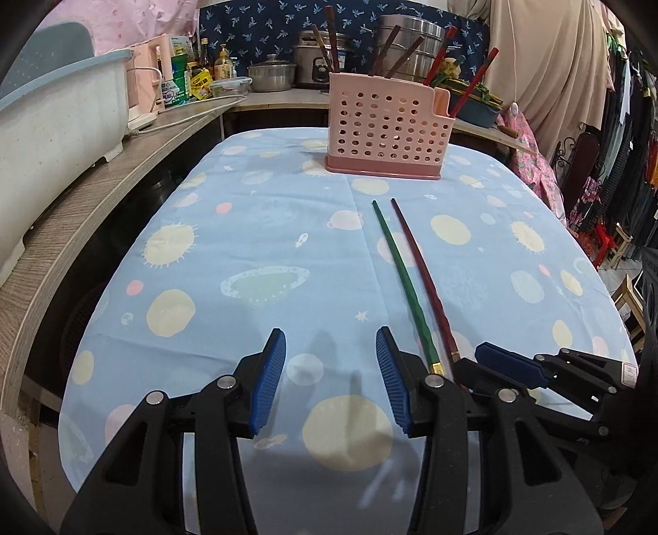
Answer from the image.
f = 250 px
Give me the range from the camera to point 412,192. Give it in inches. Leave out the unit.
12.7
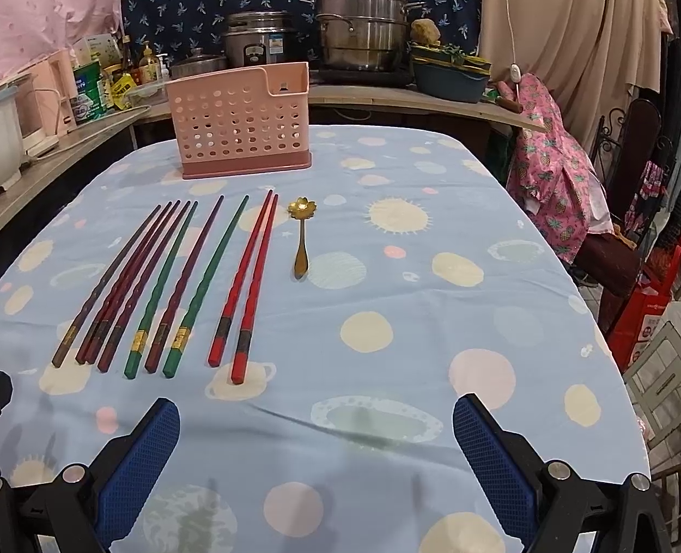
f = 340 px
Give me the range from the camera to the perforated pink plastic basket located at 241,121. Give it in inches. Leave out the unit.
15.5
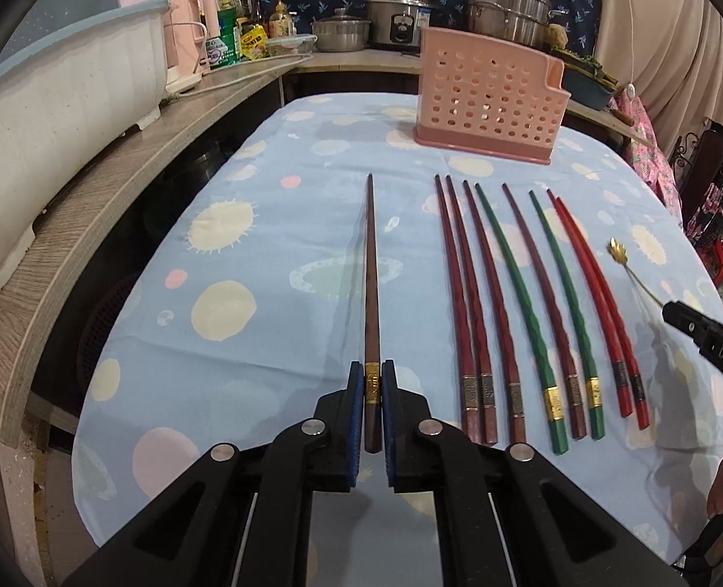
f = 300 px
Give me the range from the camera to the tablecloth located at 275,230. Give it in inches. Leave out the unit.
8.9
